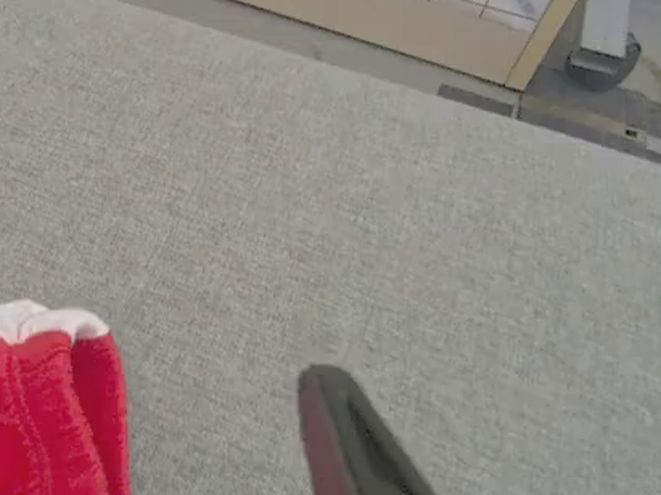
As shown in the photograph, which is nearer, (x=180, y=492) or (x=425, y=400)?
(x=180, y=492)

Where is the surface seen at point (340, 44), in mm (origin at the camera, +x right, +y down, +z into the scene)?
(5, -183, 763)

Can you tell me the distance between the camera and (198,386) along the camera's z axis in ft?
0.65

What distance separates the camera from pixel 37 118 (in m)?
0.24

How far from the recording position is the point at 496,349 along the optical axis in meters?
0.23

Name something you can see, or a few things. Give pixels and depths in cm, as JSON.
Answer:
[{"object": "elastic waistband", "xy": [82, 487], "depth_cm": 15.2}]

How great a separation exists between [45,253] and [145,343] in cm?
4.0

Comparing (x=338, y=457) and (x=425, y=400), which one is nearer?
(x=338, y=457)

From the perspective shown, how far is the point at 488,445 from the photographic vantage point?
0.689 feet

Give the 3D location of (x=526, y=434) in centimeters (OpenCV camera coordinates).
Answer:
(4.7, 4.7, 21.5)

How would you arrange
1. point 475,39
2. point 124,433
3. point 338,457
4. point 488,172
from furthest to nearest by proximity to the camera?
point 475,39 > point 488,172 > point 124,433 > point 338,457

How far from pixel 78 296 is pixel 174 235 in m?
0.03

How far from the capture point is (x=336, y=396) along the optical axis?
104mm

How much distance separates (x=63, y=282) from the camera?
205 mm

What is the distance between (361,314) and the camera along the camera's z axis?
0.733 ft

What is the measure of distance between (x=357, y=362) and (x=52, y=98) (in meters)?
0.13

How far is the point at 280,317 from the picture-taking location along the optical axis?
0.22 metres

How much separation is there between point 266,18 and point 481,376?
0.61 m
